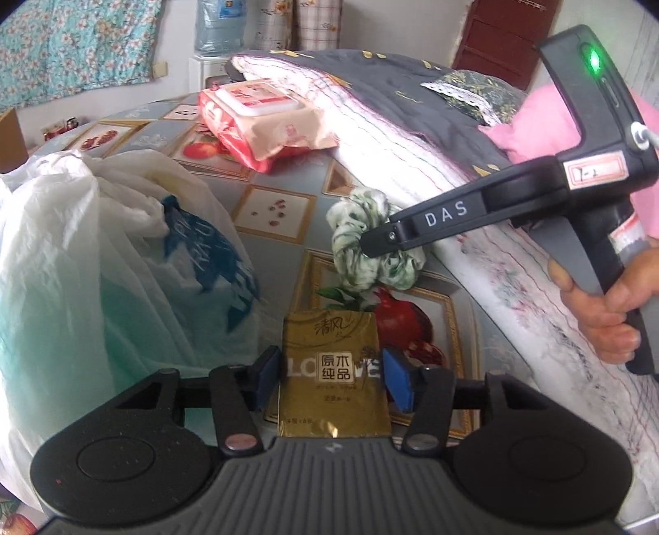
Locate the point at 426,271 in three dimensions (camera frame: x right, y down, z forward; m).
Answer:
(0.076, -0.006, 0.245)

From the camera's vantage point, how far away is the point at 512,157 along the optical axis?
0.369 metres

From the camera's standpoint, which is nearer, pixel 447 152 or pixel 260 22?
pixel 447 152

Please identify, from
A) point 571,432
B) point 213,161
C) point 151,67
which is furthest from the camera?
point 151,67

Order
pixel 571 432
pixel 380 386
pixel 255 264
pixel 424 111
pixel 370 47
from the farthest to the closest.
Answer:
pixel 370 47 > pixel 424 111 > pixel 255 264 > pixel 380 386 > pixel 571 432

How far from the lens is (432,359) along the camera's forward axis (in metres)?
0.194

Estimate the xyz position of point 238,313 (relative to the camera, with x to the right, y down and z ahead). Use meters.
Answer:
(-0.056, 0.020, 0.172)

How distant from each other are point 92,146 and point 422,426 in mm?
507

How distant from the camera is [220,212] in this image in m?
0.234

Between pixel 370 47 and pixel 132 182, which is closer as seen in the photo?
pixel 132 182

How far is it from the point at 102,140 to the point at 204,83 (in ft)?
3.955

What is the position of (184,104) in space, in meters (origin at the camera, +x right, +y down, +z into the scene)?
(-0.258, -0.300, 0.419)

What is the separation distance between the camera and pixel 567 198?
102 millimetres

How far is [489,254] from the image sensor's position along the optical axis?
0.223 m

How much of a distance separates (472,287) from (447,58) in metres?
2.698

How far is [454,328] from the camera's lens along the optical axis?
0.211m

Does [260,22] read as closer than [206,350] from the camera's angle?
No

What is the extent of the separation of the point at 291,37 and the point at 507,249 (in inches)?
69.39

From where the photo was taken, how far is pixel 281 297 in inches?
8.41

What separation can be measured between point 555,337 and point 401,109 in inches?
14.48

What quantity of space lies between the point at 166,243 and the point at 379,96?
36.7 cm

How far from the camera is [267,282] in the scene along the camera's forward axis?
0.220 metres

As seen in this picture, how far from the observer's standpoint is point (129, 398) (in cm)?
7.0
